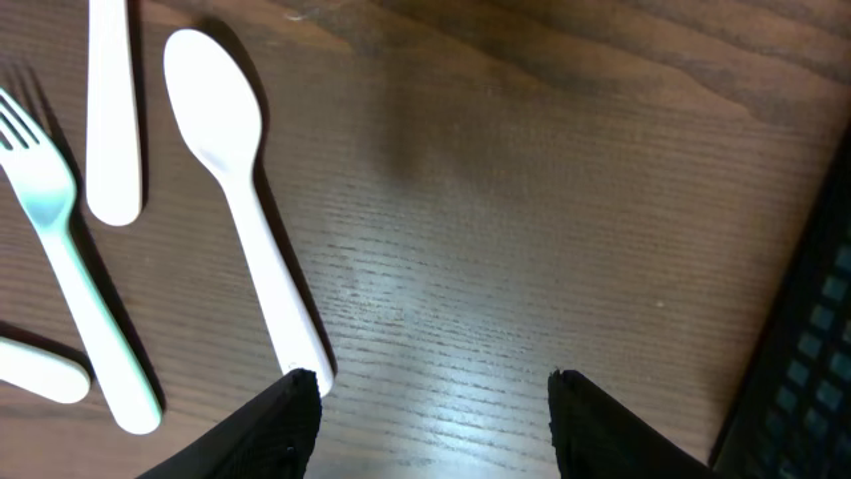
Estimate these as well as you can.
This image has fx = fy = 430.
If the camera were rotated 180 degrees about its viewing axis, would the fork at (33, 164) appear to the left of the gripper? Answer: No
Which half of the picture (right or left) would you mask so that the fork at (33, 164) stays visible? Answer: Right
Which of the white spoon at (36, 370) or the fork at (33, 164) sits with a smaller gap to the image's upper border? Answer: The fork
